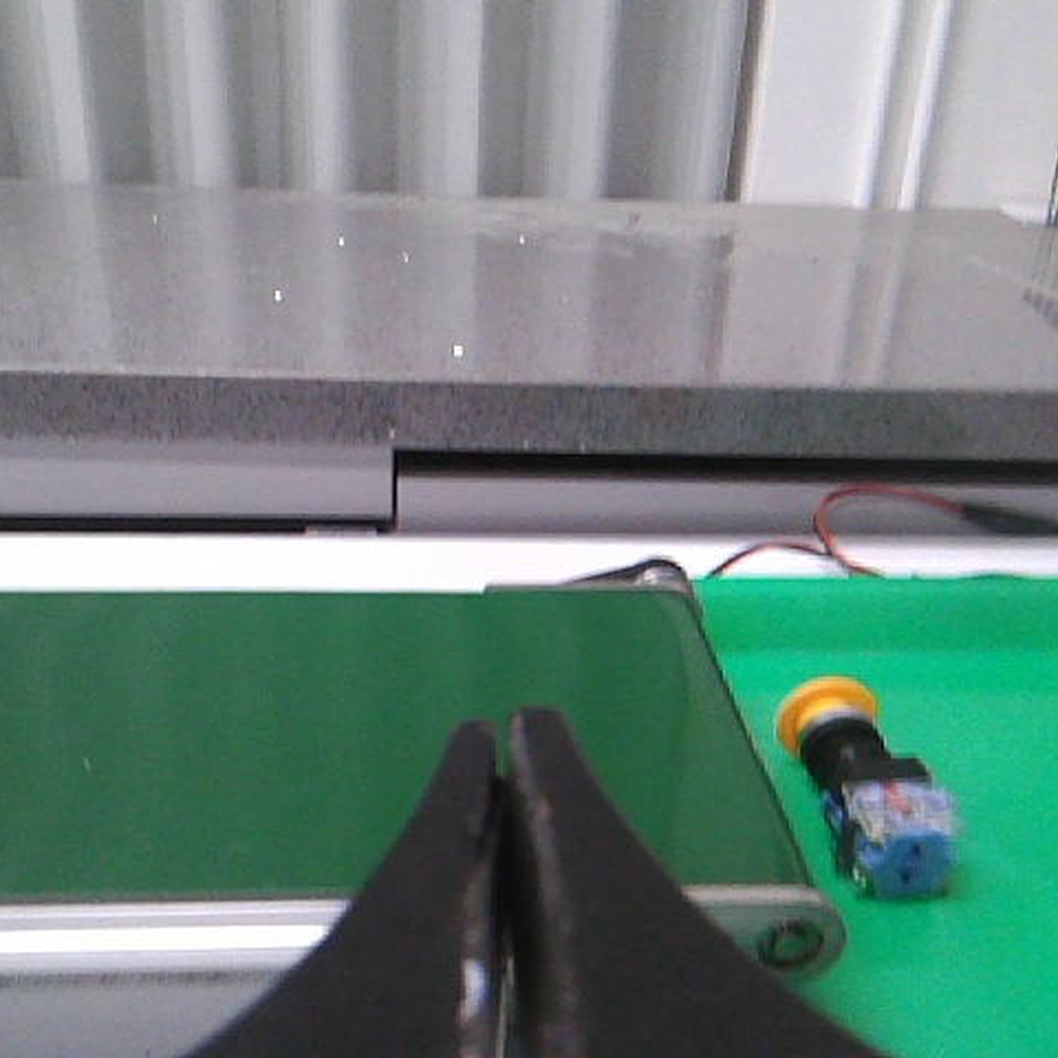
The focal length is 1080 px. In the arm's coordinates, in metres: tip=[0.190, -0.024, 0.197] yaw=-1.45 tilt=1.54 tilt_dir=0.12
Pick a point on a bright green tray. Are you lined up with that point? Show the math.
Bright green tray: pixel (1054, 752)
Where the gripper would land if it went straight down: below the image
Gap right in the image: about 0.214 m
Gap up in the image: about 0.258 m
Image right, in the arm's axes = (cos(yaw), sin(yaw)) = (cos(-1.45), sin(-1.45)) = (0.121, -0.993)
Image up, in the arm's axes = (-sin(yaw), cos(yaw)) = (0.993, 0.121)
Move = gap right * image right + gap up * image up = 0.214 * (0.121, -0.993) + 0.258 * (0.993, 0.121) = (0.282, -0.181) m
Target = tip + move = (0.190, -0.024) + (0.282, -0.181) = (0.472, -0.205) m
Distance to move = sqrt(0.282^2 + (-0.181)^2) = 0.335 m
Lined up (within 0.02 m)? 0.335 >= 0.02, so no
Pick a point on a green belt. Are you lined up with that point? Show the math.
Green belt: pixel (241, 739)
Where the gripper would land if it went straight down: below the image
Gap right in the image: about -0.075 m
Gap up in the image: about 0.166 m
Image right, in the arm's axes = (cos(yaw), sin(yaw)) = (cos(-1.45), sin(-1.45)) = (0.121, -0.993)
Image up, in the arm's axes = (-sin(yaw), cos(yaw)) = (0.993, 0.121)
Move = gap right * image right + gap up * image up = -0.075 * (0.121, -0.993) + 0.166 * (0.993, 0.121) = (0.156, 0.095) m
Target = tip + move = (0.190, -0.024) + (0.156, 0.095) = (0.346, 0.071) m
Distance to move = sqrt(0.156^2 + 0.095^2) = 0.183 m
Lined up (within 0.02 m)? 0.183 >= 0.02, so no
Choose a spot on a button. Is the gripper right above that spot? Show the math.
Button: pixel (867, 785)
Where the gripper would land if it went straight down: below the image
Gap right in the image: about 0.120 m
Gap up in the image: about 0.198 m
Image right, in the arm's axes = (cos(yaw), sin(yaw)) = (cos(-1.45), sin(-1.45)) = (0.121, -0.993)
Image up, in the arm's axes = (-sin(yaw), cos(yaw)) = (0.993, 0.121)
Move = gap right * image right + gap up * image up = 0.120 * (0.121, -0.993) + 0.198 * (0.993, 0.121) = (0.211, -0.095) m
Target = tip + move = (0.190, -0.024) + (0.211, -0.095) = (0.401, -0.119) m
Distance to move = sqrt(0.211^2 + (-0.095)^2) = 0.231 m
Lined up (within 0.02 m)? 0.231 >= 0.02, so no
